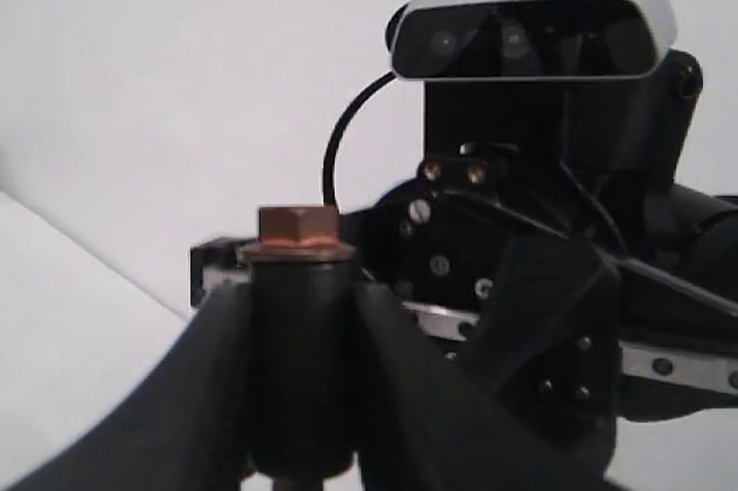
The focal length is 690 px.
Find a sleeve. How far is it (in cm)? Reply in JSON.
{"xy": [297, 333], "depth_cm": 10.3}
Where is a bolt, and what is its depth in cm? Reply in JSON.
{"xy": [297, 230], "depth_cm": 11.2}
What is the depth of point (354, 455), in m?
0.107
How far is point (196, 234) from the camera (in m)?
0.798
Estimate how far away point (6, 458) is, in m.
0.466
